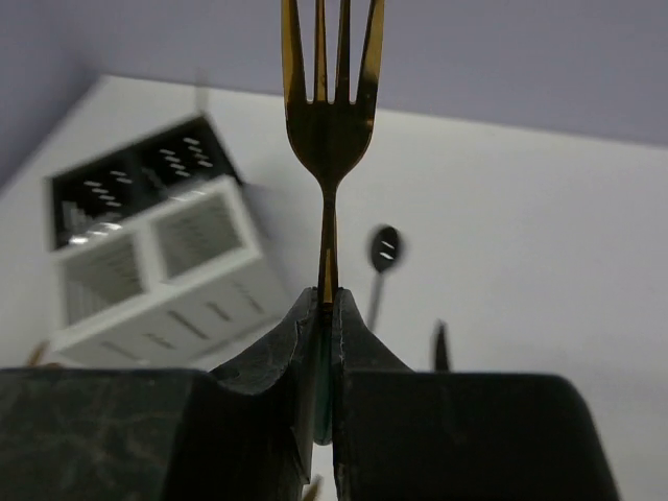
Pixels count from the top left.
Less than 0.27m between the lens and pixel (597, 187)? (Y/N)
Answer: N
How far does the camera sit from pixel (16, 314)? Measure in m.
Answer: 0.510
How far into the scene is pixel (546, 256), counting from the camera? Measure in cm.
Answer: 44.6
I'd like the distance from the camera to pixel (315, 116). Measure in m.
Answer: 0.113
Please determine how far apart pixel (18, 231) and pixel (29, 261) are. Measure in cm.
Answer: 6.6
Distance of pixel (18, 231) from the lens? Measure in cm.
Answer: 58.1
